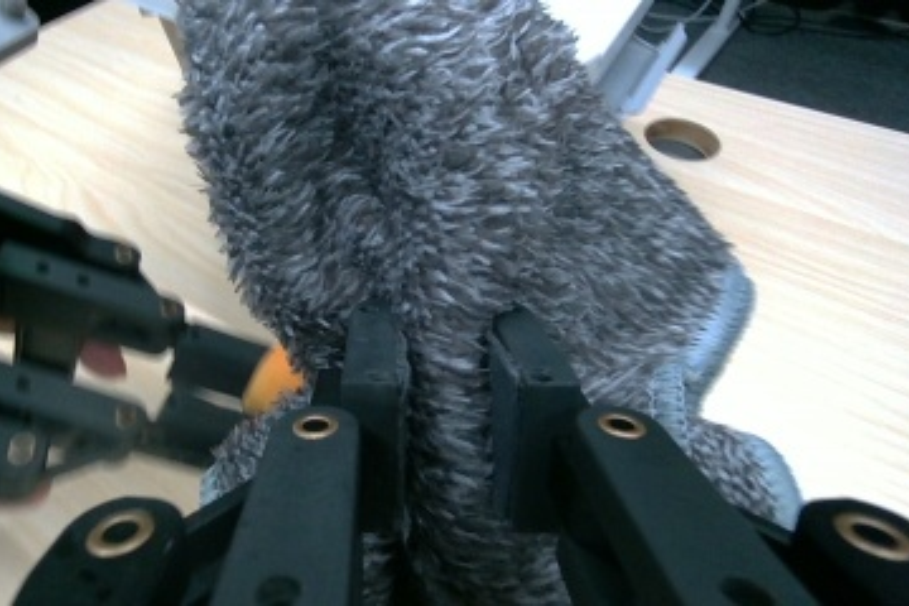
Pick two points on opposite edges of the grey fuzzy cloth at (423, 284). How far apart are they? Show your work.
True size ≈ 8.4 cm
Edge pixels: (280, 335), (680, 194)
Size in pixels = √((680 − 280)² + (335 − 194)²) = 424 px
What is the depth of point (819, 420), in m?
0.247
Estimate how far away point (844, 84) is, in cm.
149.2
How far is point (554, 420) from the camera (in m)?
0.074
